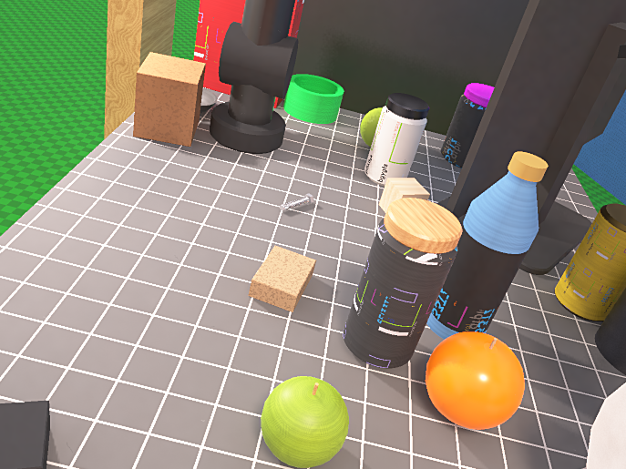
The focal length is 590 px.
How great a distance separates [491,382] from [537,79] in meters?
0.302

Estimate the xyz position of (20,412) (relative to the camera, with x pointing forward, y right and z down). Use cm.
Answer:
(38.4, -19.0, 11.5)

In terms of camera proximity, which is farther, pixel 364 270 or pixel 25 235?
pixel 25 235

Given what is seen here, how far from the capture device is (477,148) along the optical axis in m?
0.548

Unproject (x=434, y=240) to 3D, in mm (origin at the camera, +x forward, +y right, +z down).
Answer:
(451, 93, 5)

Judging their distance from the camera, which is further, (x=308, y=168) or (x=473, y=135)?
(x=473, y=135)

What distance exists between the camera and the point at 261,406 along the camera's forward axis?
0.467 m

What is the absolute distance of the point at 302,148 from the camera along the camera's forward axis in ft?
2.861

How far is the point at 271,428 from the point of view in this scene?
1.332 feet

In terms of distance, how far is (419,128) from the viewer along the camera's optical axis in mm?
781

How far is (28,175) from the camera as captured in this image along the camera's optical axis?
7.488 ft

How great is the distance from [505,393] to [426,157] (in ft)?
1.817

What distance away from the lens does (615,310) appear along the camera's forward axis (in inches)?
24.03

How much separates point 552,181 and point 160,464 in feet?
1.902

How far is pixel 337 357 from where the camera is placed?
53.0 cm

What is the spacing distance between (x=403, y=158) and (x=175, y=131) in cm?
30.9

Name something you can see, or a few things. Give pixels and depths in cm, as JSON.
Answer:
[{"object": "can", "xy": [607, 260], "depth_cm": 62.2}, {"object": "box", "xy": [168, 99], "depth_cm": 76.0}, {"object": "monitor", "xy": [564, 84], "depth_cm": 65.1}]
